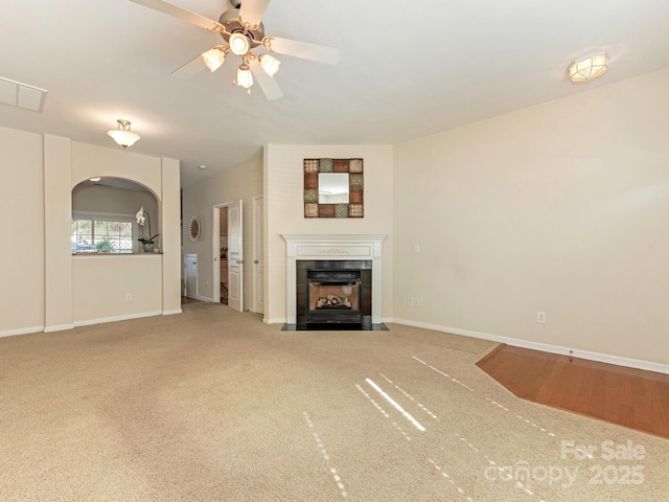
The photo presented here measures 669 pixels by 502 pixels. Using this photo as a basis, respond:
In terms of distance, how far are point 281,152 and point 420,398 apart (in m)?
3.75

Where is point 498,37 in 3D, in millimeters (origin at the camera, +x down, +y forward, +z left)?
(-1578, 2195, -1208)

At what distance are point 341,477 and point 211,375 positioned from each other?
1.61 meters

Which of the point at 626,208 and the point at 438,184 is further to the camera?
the point at 438,184

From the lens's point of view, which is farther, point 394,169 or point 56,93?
point 394,169

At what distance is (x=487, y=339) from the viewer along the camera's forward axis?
3693mm

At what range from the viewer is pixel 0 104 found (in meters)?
3.16

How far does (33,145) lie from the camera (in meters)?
4.05

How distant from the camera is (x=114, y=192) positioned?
7273 millimetres

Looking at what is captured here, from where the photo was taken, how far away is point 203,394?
2.29m

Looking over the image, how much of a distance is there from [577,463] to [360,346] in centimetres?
213

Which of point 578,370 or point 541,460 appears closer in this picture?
point 541,460

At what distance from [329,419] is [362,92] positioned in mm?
2896

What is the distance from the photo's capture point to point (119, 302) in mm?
4809

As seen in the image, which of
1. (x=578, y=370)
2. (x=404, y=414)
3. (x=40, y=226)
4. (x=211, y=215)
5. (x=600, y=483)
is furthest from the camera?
(x=211, y=215)

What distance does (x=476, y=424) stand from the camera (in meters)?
1.92

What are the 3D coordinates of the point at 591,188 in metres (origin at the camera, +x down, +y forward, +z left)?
(-0.64, 3.04, -2.63)

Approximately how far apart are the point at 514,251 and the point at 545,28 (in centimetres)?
221

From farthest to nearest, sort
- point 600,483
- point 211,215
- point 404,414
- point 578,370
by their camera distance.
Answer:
point 211,215, point 578,370, point 404,414, point 600,483

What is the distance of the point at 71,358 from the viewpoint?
308cm

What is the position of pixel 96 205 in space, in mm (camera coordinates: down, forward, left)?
(-1075, 7031, 5623)

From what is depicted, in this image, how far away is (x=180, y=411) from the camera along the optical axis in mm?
2062

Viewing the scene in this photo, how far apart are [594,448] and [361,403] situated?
1372 mm
